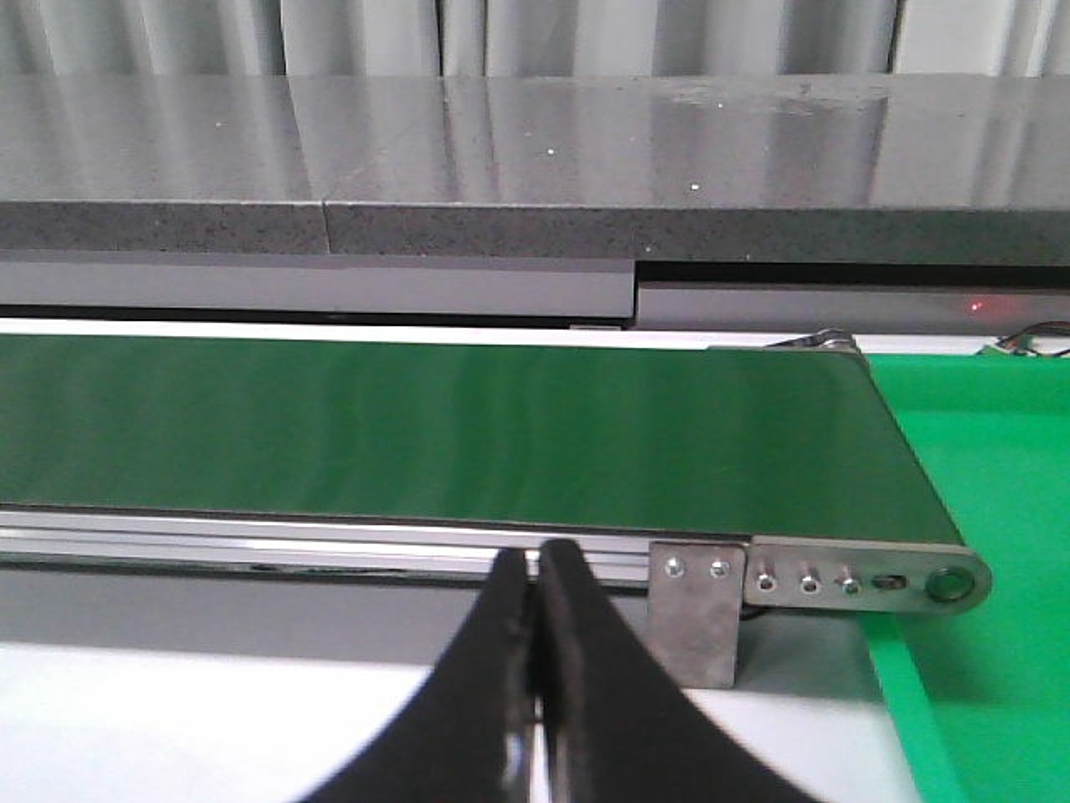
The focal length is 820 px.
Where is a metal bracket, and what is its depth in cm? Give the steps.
Pixel: (696, 577)
Endpoints: (649, 614), (740, 616)
Span in the image = √((740 - 649)² + (616 - 614)²) = 91 px
Physical span ≈ 3.3 cm
Depth = focal length × physical span / span in the image = 820 × 3.3 / 91 = 29.7 cm
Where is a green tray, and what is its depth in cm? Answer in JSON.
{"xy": [978, 703], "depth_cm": 30.7}
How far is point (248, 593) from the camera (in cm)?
37.2
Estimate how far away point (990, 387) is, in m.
0.484
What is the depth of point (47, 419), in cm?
37.0
